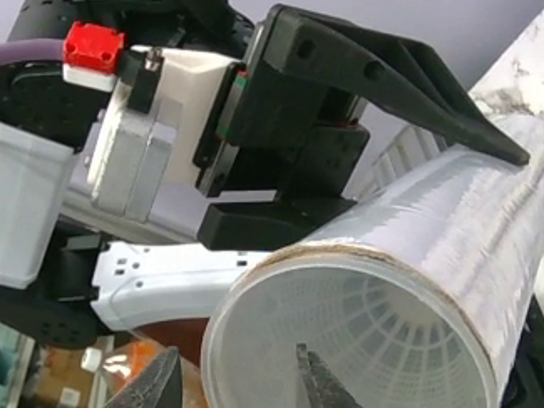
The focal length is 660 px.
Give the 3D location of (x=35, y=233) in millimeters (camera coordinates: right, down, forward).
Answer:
(-167, 21, 464)

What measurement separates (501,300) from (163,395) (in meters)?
0.12

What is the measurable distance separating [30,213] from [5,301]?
103 millimetres

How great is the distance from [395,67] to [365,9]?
1.353 feet

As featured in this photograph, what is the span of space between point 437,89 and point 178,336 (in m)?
0.52

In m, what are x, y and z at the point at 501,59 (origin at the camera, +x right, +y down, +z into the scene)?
(0.232, -0.145, 0.685)

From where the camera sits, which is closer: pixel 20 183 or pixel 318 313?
pixel 318 313

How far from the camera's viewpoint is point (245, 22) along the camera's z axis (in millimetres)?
339

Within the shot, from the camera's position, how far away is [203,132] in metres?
0.29

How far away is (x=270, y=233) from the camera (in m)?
0.31

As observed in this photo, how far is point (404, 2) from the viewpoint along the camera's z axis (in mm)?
694

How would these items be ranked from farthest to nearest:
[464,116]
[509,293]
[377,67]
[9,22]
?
[9,22]
[464,116]
[377,67]
[509,293]

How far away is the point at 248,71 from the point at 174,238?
581 mm

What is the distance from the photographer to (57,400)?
222.5cm

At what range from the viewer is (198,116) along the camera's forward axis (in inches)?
11.20

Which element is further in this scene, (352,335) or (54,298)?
(54,298)

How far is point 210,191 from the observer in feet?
0.99

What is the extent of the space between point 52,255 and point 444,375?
43.4 centimetres

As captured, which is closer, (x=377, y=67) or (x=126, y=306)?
(x=377, y=67)

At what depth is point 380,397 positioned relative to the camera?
18.5cm

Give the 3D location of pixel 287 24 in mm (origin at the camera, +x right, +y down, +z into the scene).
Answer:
(6, -68, 260)

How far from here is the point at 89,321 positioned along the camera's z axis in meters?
0.53

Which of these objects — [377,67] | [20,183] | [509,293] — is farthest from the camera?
[20,183]
